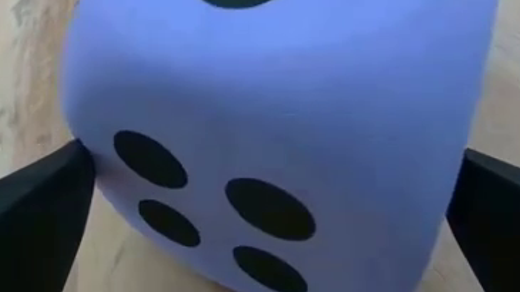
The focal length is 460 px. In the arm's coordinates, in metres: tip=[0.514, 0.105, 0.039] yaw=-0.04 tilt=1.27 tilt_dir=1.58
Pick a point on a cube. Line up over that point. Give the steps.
Cube: at (278, 39)
Going straight down, the gripper lands at: (265, 160)
Offset right in the image ≈ 0.004 m
Offset up in the image ≈ -0.016 m (as if seen from straight overhead; perspective puts the point's pixel above the landing spot)
Image right, in the arm's axes = (cos(yaw), sin(yaw)) = (cos(-0.04), sin(-0.04)) = (0.999, -0.040)
Image up, in the arm's axes = (-sin(yaw), cos(yaw)) = (0.040, 0.999)
Move = offset right · image right + offset up · image up = 0.004 · (0.999, -0.040) + (-0.016) · (0.040, 0.999) = (0.003, -0.016) m
Goal = tip + move = (0.514, 0.105) + (0.003, -0.016) = (0.517, 0.089) m
Distance to move = √(0.003² + (-0.016)²) = 0.016 m
Lined up before the move (within 0.02 m)? 0.016 < 0.02, so yes
